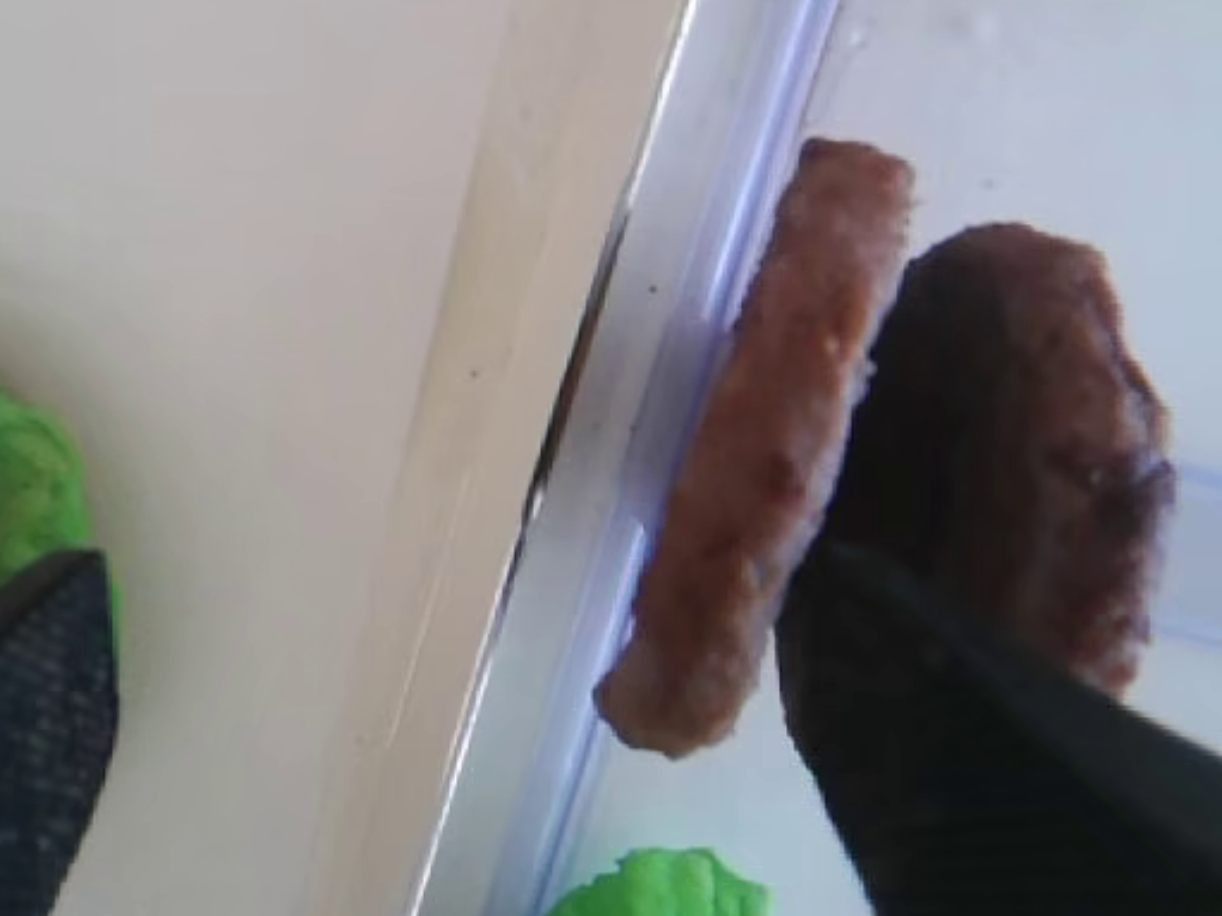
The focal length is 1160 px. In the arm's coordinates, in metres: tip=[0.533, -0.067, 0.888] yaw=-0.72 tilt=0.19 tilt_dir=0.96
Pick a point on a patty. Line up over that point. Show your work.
Patty: pixel (761, 465)
Going straight down, the gripper lands at: (467, 419)
Error right in the image: about 0.034 m
Error up in the image: about 0.015 m, ignoring height (the point only appears below the landing spot because of the viewpoint)
Image right, in the arm's axes = (cos(yaw), sin(yaw)) = (cos(-0.72), sin(-0.72)) = (0.752, -0.659)
Image up, in the arm's axes = (-sin(yaw), cos(yaw)) = (0.659, 0.752)
Move = error right * image right + error up * image up = 0.034 * (0.752, -0.659) + 0.015 * (0.659, 0.752) = (0.035, -0.011) m
New position = tip + move = (0.533, -0.067) + (0.035, -0.011) = (0.568, -0.078) m
Distance to move = sqrt(0.035^2 + (-0.011)^2) = 0.037 m
Lined up already (within 0.02 m)? 0.037 >= 0.02, so no
